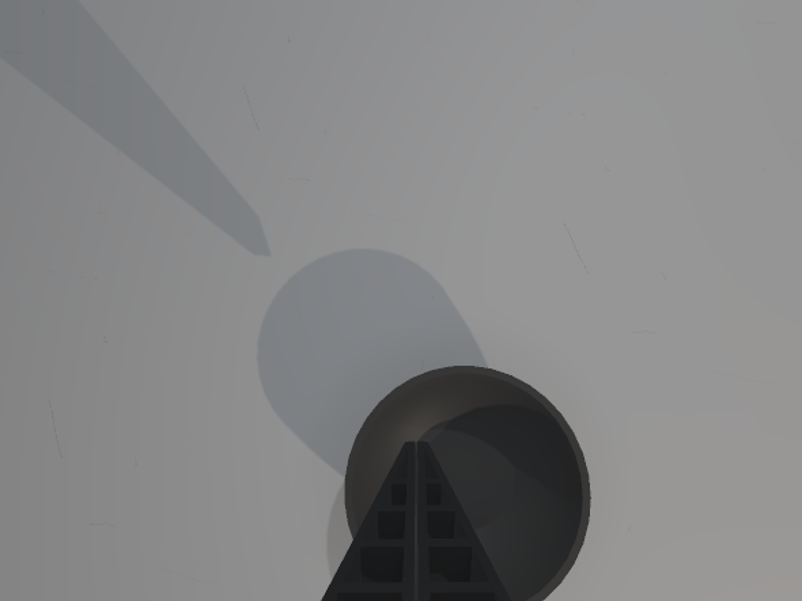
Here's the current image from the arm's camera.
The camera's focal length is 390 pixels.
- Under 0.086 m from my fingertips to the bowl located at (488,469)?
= yes
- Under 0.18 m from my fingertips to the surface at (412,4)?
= no
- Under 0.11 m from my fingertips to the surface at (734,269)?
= no
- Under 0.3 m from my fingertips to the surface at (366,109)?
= yes
